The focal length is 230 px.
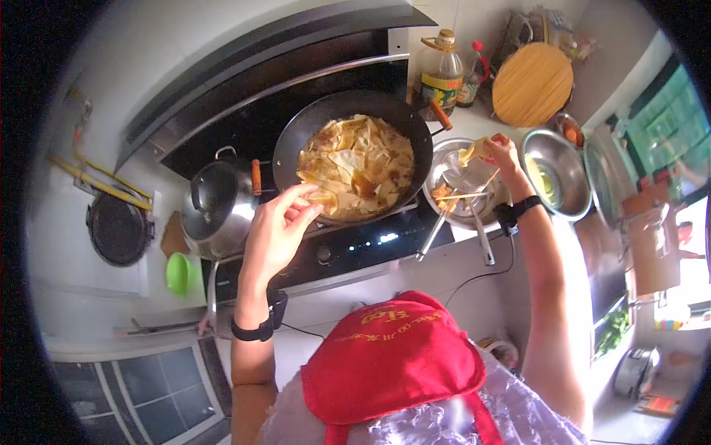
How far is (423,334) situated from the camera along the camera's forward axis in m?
0.30

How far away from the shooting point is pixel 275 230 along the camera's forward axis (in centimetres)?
26.2

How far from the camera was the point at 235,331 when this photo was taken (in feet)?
0.86

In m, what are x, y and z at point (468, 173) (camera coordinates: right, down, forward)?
(0.294, -0.187, 0.660)

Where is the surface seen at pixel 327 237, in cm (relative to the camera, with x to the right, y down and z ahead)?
(-13.9, 1.5, 65.9)

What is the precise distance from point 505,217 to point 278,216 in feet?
1.35

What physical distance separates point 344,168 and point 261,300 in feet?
1.41

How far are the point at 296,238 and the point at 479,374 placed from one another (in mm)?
279

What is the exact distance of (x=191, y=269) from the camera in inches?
23.23

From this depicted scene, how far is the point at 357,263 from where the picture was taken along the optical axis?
2.145ft

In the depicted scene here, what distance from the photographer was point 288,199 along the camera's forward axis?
28.1 cm

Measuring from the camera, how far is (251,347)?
270 millimetres

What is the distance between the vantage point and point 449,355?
0.24 metres

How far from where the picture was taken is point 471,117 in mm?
839

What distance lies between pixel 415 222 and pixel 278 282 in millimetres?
456

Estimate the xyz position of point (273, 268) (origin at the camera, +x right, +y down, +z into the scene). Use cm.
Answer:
(-12.7, 4.5, 26.6)
